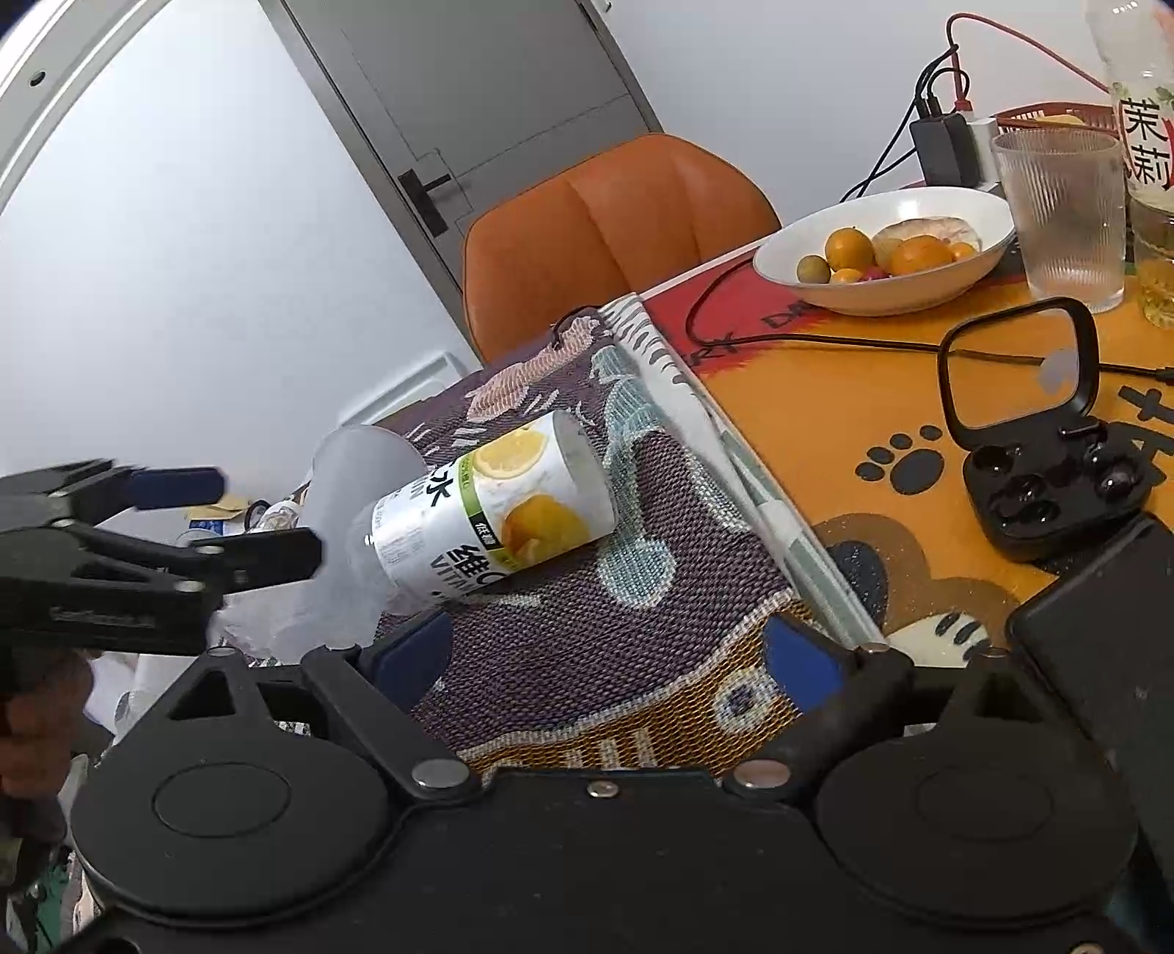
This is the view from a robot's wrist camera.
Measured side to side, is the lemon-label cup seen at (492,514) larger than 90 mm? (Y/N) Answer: N
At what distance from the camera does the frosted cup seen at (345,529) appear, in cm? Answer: 28.0 cm
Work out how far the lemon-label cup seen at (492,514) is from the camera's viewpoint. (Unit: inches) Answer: 8.9 in
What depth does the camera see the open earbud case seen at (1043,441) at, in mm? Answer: 155 mm
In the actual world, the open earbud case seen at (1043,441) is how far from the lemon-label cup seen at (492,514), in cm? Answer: 22.3 cm
